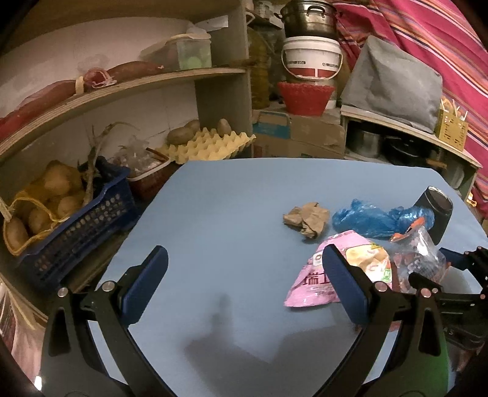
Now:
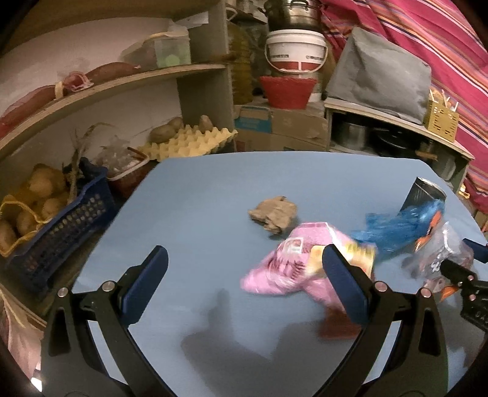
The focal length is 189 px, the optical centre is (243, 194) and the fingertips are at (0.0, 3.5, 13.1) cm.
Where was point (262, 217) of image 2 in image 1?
[298, 222]
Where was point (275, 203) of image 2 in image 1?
[311, 209]
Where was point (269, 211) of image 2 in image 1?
[307, 216]
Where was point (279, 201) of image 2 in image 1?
[314, 207]
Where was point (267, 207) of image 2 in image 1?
[306, 212]
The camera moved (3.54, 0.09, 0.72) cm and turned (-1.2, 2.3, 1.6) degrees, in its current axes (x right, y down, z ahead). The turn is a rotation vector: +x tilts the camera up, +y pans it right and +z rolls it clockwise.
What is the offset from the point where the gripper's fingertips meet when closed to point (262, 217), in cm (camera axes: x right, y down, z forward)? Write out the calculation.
In image 1: (298, 222)
Lens distortion: small
With the camera's turn undone = (298, 222) rotated by (1.2, -2.3, -1.6) degrees = (290, 216)
Disparity in x = 290 - 262 = 28 px
Pixels from centre = 290 - 243 = 47 px
Depth = (focal length × move right - pixels from centre × move ahead) / disparity = (189 × 3.54 - 47 × 0.72) / 28 = (669.06 - 33.84) / 28 = 635.22 / 28 = 22.7 cm
Right of the camera = (x - centre x) × depth / focal length = (262 - 243) × 22.7 / 189 = 2.3 cm
Down from the camera = (y - centre y) × depth / focal length = (217 - 194) × 22.7 / 189 = 2.8 cm
Offset = (right, down, depth) - fingertips = (2.3, 2.8, 22.7) - (0.0, 3.5, 13.1) = (2.3, -0.7, 9.6) cm
Would closing now pinch that exact spot? no
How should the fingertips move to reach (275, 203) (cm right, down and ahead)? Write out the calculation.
In image 1: (311, 209)
Lens distortion: too large to triangulate
Depth ≈ 20.4 cm
Right of the camera = (x - centre x) × depth / focal length = (275 - 243) × 20.4 / 189 = 3.5 cm
Down from the camera = (y - centre y) × depth / focal length = (203 - 194) × 20.4 / 189 = 1.0 cm
Offset = (right, down, depth) - fingertips = (3.5, 1.0, 20.4) - (0.0, 3.5, 13.1) = (3.5, -2.5, 7.3) cm
Would closing now pinch that exact spot? no
